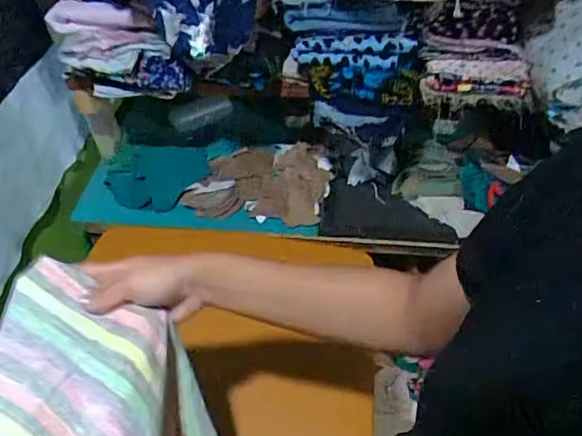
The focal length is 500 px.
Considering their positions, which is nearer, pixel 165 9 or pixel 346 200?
pixel 165 9

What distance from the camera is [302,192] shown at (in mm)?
1055

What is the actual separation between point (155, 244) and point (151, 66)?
1.014ft

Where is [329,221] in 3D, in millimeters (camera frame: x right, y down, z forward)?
(78, 8, 1011)

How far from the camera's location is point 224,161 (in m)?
1.14

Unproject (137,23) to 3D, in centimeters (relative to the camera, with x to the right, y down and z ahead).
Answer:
(-25.2, -31.9, 82.5)

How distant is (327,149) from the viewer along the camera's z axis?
1123mm

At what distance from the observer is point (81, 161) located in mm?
1175

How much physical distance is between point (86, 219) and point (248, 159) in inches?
14.51

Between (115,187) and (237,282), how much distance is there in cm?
72.1

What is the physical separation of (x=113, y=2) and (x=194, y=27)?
7.23 inches

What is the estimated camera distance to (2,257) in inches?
36.41

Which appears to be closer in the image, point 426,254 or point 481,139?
point 426,254

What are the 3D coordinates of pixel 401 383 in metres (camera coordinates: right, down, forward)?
(0.139, 0.206, 0.627)

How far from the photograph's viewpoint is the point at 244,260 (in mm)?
455

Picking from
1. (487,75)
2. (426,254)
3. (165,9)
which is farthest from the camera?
(426,254)

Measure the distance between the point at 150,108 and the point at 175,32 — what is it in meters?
0.42

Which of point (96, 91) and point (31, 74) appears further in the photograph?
point (31, 74)

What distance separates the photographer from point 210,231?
0.95 metres

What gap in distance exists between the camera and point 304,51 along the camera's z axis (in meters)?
0.80

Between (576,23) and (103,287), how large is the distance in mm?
749

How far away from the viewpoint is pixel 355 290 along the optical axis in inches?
17.90

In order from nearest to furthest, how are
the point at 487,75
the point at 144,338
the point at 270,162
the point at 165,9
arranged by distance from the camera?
the point at 144,338 < the point at 165,9 < the point at 487,75 < the point at 270,162
